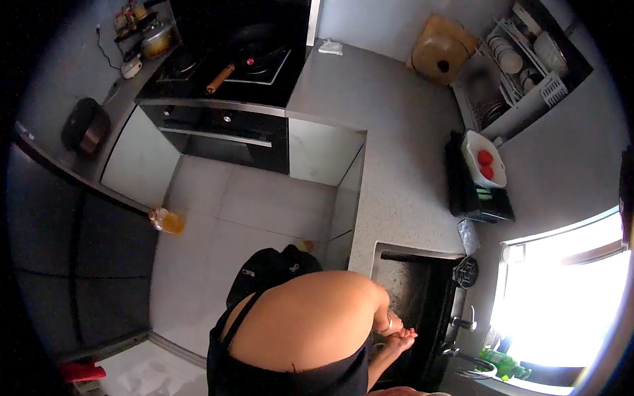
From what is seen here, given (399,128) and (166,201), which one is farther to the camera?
(166,201)

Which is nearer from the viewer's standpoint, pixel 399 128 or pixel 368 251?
pixel 368 251

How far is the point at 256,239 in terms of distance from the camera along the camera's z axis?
1.371 m

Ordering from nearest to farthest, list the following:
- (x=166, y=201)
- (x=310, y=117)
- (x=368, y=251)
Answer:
1. (x=368, y=251)
2. (x=310, y=117)
3. (x=166, y=201)

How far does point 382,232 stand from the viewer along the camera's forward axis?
2.059 ft

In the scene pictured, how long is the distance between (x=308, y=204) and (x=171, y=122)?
40.33 inches

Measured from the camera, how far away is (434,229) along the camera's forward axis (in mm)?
652

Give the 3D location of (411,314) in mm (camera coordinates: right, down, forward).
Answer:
(423, 525, 745)

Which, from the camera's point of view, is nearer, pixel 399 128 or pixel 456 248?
pixel 456 248

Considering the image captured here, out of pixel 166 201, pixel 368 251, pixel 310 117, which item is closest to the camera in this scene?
pixel 368 251

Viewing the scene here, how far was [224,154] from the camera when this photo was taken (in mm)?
1262

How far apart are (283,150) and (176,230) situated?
92.5 centimetres

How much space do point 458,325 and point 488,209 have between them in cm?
45.5

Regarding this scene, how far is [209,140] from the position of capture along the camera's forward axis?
121.1 centimetres

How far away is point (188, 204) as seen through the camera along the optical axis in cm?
131.9

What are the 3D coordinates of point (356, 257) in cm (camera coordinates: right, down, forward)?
(11.8, 17.9, 59.9)

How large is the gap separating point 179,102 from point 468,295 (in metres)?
1.450

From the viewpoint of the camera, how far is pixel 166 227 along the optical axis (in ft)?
3.543

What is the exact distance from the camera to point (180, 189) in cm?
128.0

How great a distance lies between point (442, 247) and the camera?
63.8cm

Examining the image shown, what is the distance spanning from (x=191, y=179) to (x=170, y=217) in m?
0.358

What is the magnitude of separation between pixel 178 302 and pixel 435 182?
63.68 inches

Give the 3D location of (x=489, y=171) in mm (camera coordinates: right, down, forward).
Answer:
(663, -105, 586)
